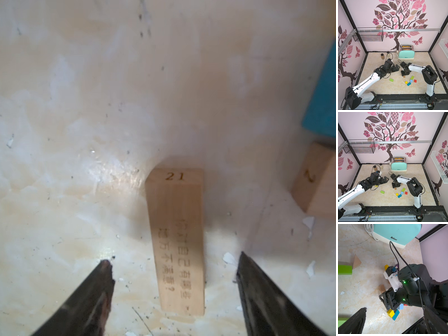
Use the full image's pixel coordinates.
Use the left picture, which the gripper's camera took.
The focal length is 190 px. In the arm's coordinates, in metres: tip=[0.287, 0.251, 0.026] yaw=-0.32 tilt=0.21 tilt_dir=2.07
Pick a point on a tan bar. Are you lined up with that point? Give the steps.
Tan bar: pixel (179, 241)
Spot straight below the gripper: (177, 270)
Offset right in the picture ≈ 0.001 m
Offset up in the picture ≈ 0.016 m
Picture right, in the arm's axes = (cos(yaw), sin(yaw)) = (cos(-0.32), sin(-0.32)) = (0.949, -0.315)
Picture up, in the arm's axes = (-sin(yaw), cos(yaw)) = (0.315, 0.949)
Move = offset right · picture right + offset up · picture up = 0.001 · (0.949, -0.315) + 0.016 · (0.315, 0.949) = (0.006, 0.015) m
New position = tip + move = (0.287, 0.251) + (0.006, 0.015) = (0.293, 0.266) m
Distance to move = √(0.006² + 0.015²) = 0.016 m
Lined up (within 0.02 m)? 0.016 < 0.02, so yes
